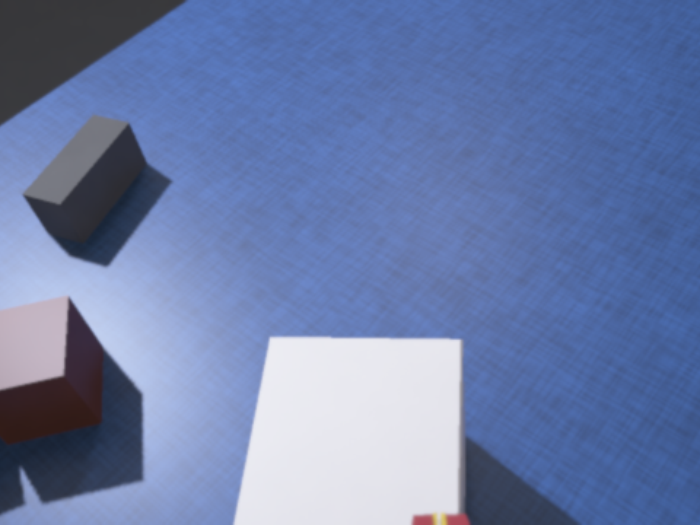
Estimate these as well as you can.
Question: does the camera sit more than 20 centimetres from the block seen at x=34, y=371
True or false?
Answer: True

Question: If I'm looking through this camera, how far away is the spot at pixel x=344, y=146? Use a full sentence.
Answer: Along the camera's viewing axis, the spot at pixel x=344, y=146 is 40.3 centimetres out.

Question: What distance separates the spot at pixel x=391, y=171 from the camera? Use a full sentence.
Answer: The picture puts the spot at pixel x=391, y=171 at a depth of 38.8 centimetres.

